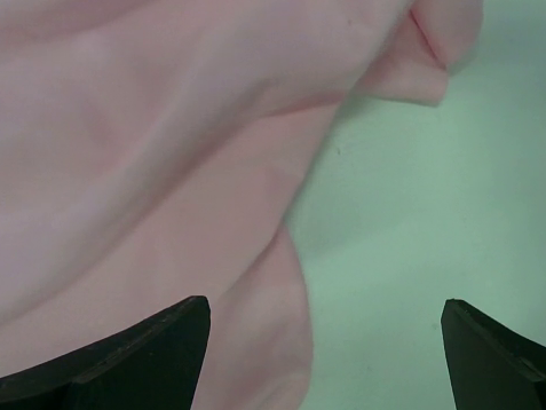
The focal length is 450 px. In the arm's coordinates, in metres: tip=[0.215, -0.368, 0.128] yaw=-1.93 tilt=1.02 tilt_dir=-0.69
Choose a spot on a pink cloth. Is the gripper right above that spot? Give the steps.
Pink cloth: at (157, 109)
Where the gripper would land: (242, 296)
Error right in the image ≈ -0.044 m
Error up in the image ≈ 0.095 m
Image right, in the arm's axes = (cos(yaw), sin(yaw)) = (cos(-1.93), sin(-1.93)) = (-0.352, -0.936)
Image up, in the arm's axes = (-sin(yaw), cos(yaw)) = (0.936, -0.352)
Move = error right × image right + error up × image up = -0.044 × (-0.352, -0.936) + 0.095 × (0.936, -0.352) = (0.104, 0.008) m
Goal = tip + move = (0.215, -0.368) + (0.104, 0.008) = (0.319, -0.360) m
Length of the move = √(0.104² + 0.008²) = 0.104 m
Lined up (within 0.02 m)? 0.104 ≥ 0.02, so no
